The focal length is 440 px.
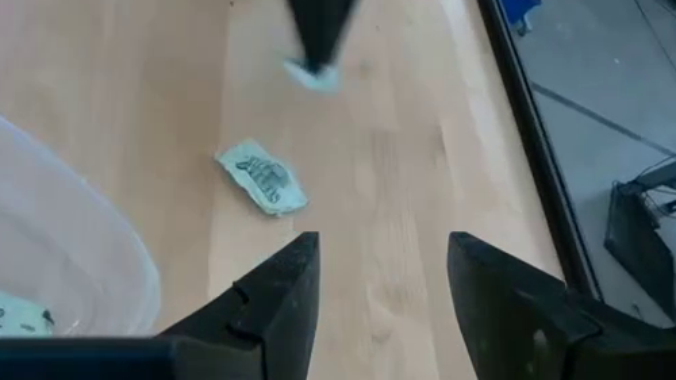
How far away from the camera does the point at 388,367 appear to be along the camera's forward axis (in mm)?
244

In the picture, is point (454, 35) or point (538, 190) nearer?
point (538, 190)

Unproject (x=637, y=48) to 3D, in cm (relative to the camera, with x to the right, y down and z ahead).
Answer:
(281.5, -133.4, 399.6)

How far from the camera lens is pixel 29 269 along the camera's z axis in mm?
174

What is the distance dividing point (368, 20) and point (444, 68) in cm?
8.7

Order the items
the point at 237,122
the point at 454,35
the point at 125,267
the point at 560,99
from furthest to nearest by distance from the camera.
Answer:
the point at 560,99, the point at 454,35, the point at 237,122, the point at 125,267

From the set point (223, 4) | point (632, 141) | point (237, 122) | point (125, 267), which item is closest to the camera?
point (125, 267)

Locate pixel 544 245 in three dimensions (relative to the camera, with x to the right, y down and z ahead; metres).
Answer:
(0.176, 0.047, 0.370)

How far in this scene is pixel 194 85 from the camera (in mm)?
256

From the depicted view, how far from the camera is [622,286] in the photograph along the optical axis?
2147 millimetres

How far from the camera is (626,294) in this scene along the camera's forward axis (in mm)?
2137

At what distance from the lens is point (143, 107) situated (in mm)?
234

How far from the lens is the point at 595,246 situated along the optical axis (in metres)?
2.17

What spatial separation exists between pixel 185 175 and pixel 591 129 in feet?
10.17

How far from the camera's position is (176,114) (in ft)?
0.79

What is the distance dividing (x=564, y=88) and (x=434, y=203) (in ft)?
9.38

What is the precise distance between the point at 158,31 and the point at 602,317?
0.887ft

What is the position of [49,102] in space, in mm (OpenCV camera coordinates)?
(-140, -43, 209)

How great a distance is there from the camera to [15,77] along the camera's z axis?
205mm

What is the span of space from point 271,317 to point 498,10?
1.755ft

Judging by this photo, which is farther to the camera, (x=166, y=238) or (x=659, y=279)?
(x=659, y=279)

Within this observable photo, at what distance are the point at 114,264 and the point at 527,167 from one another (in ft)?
1.18

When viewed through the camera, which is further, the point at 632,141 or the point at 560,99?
the point at 632,141
